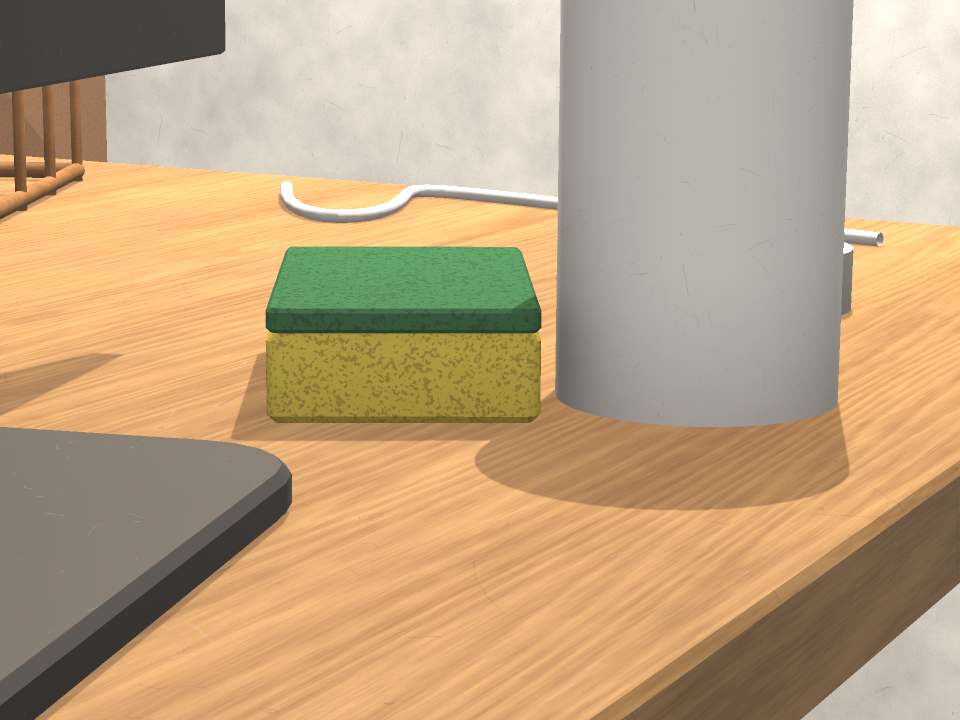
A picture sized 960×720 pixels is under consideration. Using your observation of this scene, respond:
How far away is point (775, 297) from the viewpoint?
539 millimetres

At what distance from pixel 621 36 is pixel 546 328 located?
15.1 centimetres

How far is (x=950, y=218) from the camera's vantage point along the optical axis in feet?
3.982

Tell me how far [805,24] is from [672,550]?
0.498 ft

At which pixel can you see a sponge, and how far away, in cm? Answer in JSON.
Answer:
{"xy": [403, 336], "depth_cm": 53.9}

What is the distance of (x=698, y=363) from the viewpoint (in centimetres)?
53.9

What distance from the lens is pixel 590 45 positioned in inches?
21.22

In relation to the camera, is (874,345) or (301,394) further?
(874,345)

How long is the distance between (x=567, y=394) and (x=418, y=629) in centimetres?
18.1

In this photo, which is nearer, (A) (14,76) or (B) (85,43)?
(A) (14,76)

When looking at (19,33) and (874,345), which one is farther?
(874,345)

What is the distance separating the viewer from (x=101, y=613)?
367 mm

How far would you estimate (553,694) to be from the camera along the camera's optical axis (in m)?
0.358

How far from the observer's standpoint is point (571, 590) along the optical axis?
0.412 m

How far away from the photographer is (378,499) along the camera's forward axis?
47.4 cm

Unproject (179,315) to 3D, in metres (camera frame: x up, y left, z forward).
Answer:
(0.013, 0.090, 0.683)

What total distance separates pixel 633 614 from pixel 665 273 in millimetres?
154

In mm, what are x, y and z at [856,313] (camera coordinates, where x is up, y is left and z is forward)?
(14, -115, 695)
